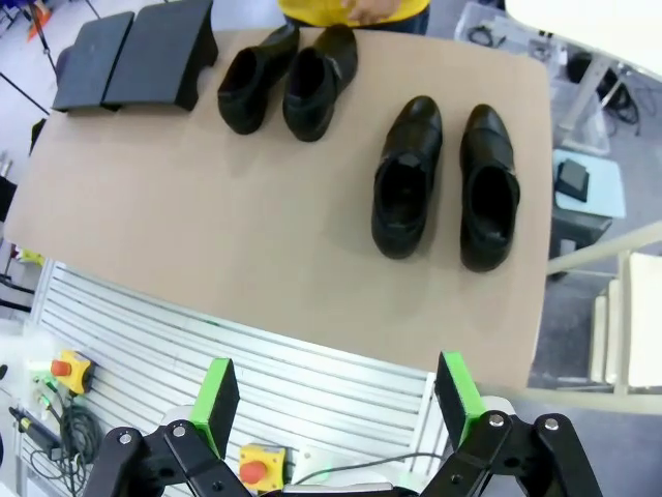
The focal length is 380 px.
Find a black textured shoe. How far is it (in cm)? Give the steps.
Position in the image: (412, 147)
Edges: (378, 170), (433, 182)
Size in pixels = sqrt((433 - 378)^2 + (182 - 170)^2) = 56 px
Physical size ≈ 7.5 cm
Depth = focal length * physical size / size in pixels = 380 * 7.5 / 56 = 50.9 cm
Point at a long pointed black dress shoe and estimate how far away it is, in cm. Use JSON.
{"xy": [490, 186], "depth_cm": 47.9}
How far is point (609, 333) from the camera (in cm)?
85.1
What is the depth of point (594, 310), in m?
1.131
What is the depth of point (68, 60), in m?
0.703
